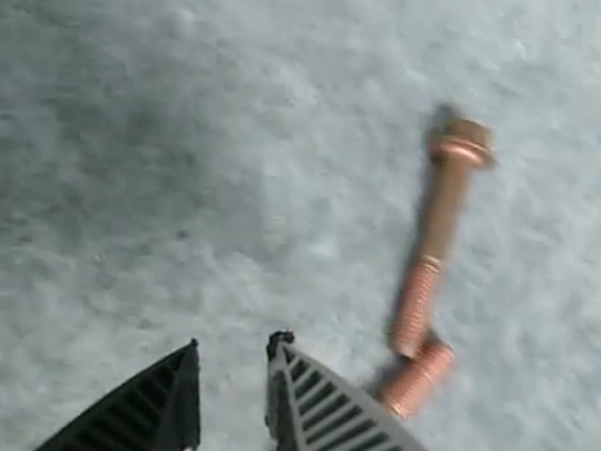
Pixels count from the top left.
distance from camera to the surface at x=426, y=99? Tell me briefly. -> Close to 8.3 in.
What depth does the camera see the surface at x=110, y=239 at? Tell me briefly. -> Estimated at 6.6 in.
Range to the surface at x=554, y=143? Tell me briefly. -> Approximately 8.9 in.
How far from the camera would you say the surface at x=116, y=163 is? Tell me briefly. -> It's roughly 6.8 in from the lens.
